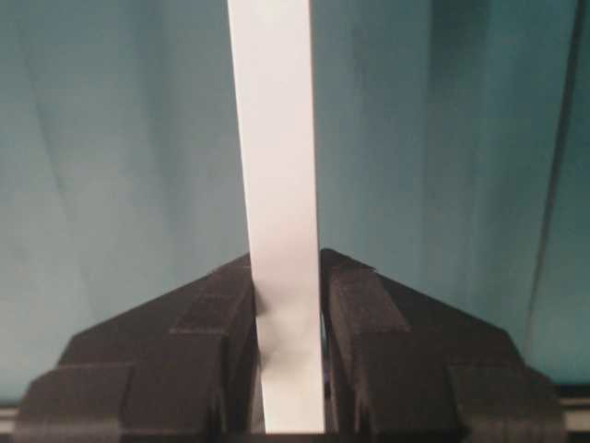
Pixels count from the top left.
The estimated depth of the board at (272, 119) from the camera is 118 millimetres.
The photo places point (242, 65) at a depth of 115 millimetres.
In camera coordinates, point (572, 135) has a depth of 375 millimetres.
